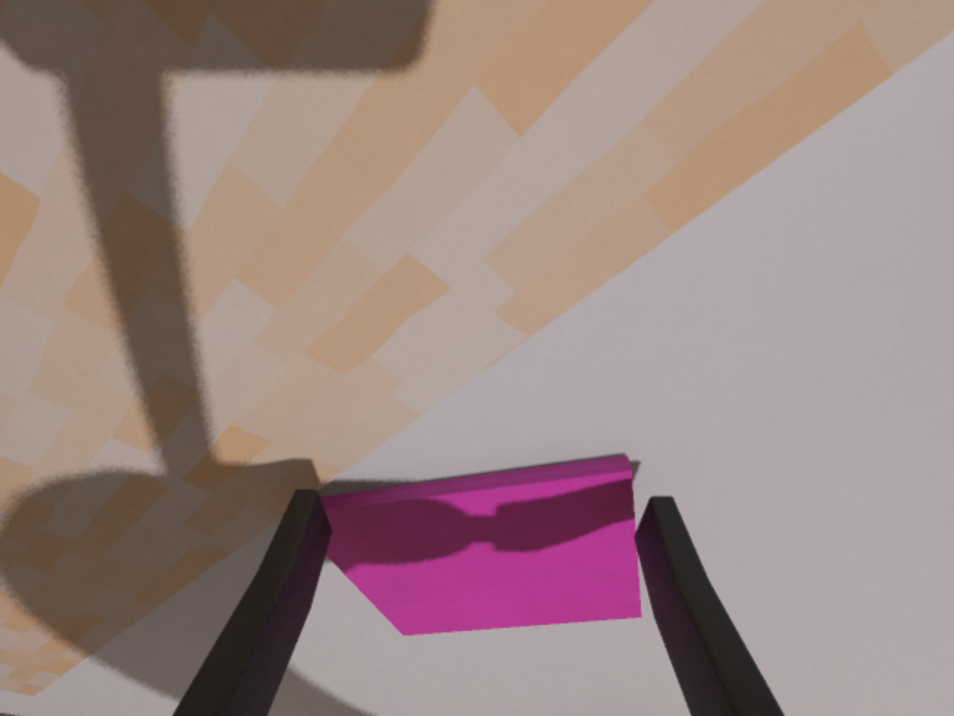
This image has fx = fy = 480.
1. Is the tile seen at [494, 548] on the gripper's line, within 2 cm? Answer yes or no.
No
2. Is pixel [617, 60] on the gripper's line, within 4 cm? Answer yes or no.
No
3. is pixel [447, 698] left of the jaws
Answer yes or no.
Yes
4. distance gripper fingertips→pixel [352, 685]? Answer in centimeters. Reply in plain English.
It's 23.1 cm.
